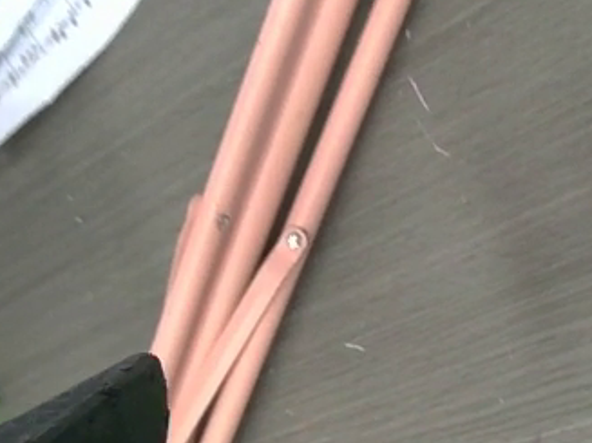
- How far is the legs at (x=274, y=185) from where the picture was taken?
(a) 8.0 centimeters (b) 4.0 centimeters (c) 16.2 centimeters (d) 32.8 centimeters
- d
- How far is point (x=343, y=255) from where the picture was taken?
(a) 69.1 centimeters (b) 34.9 centimeters
- b
- How far is point (x=53, y=414) from where the picture was taken?
(a) 24.2 centimeters (b) 11.5 centimeters (c) 51.0 centimeters (d) 107.6 centimeters
- b
- How far is point (x=377, y=47) from where the picture was taken?
(a) 58.6 centimeters (b) 9.0 centimeters (c) 31.4 centimeters (d) 16.8 centimeters
- c
- How far is point (x=431, y=214) from where the picture was taken?
(a) 32.6 centimeters (b) 19.3 centimeters
- a
- How far is point (x=346, y=87) from where the picture was taken?
(a) 14.7 centimeters (b) 31.9 centimeters
- b
- How far does point (x=277, y=237) lie from the point of view of this shot?
(a) 21.8 centimeters (b) 34.4 centimeters
- b
- Please determine how far apart point (x=343, y=255) and the legs at (x=274, y=185) are.
(a) 8.1 centimeters (b) 4.7 centimeters
- b
